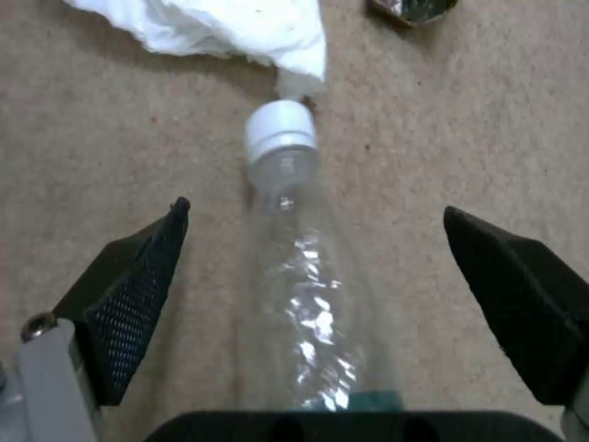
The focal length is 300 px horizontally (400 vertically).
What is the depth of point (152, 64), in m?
0.153
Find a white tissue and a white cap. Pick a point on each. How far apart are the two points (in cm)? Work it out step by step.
White tissue: pixel (281, 32), depth ≈ 15.9 cm
White cap: pixel (281, 123), depth ≈ 14.7 cm
Gap across the image ≈ 4.0 cm
Depth gap = 15.9 − 14.7 = 1.2 cm
Straight-line distance = √(gap across the image² + depth gap²) = √(4.0² + 1.2²) = 4.2 cm
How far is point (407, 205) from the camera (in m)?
0.204
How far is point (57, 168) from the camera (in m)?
0.130
